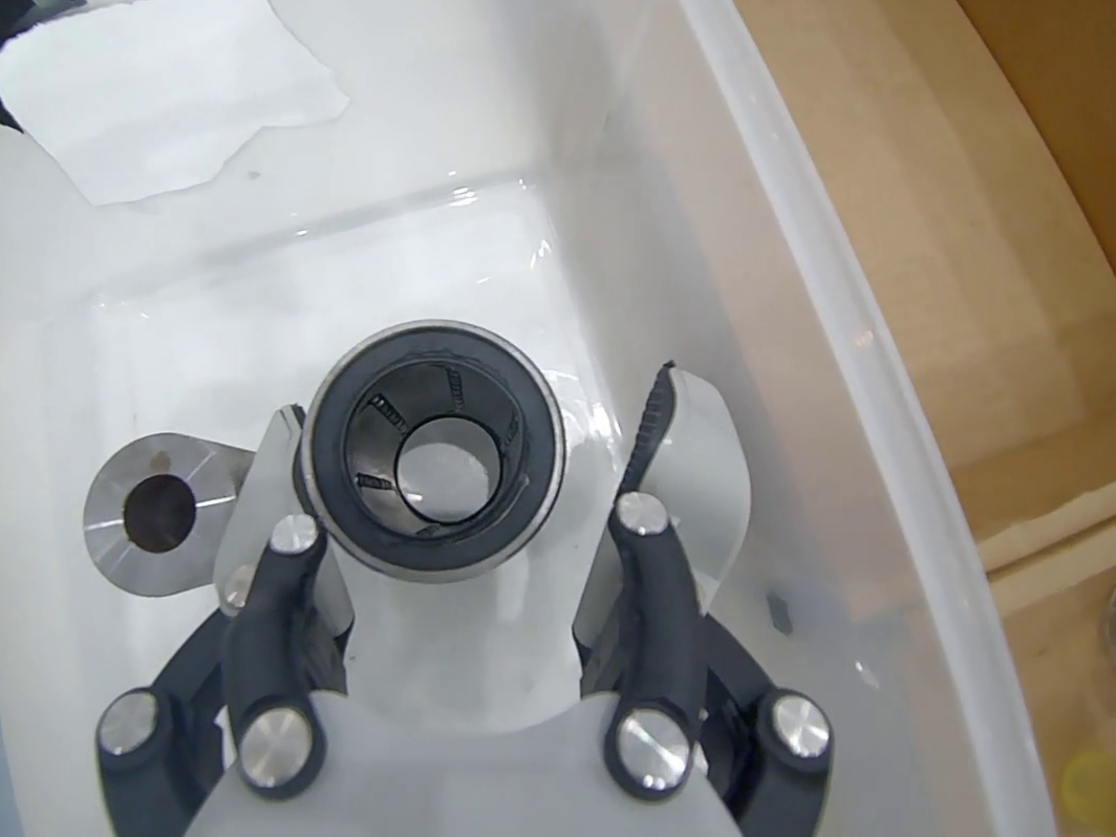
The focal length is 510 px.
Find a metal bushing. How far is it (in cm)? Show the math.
Position in the image: (158, 505)
Edge pixels: (132, 591), (183, 435)
Size in the image = √((183 − 132)² + (591 − 435)²) = 164 px
Physical size ≈ 3.7 cm
Depth = focal length × physical size ÷ size in the image = 510 × 3.7 ÷ 164 = 11.5 cm
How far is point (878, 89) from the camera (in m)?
0.190
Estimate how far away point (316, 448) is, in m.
0.101
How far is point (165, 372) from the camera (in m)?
0.176
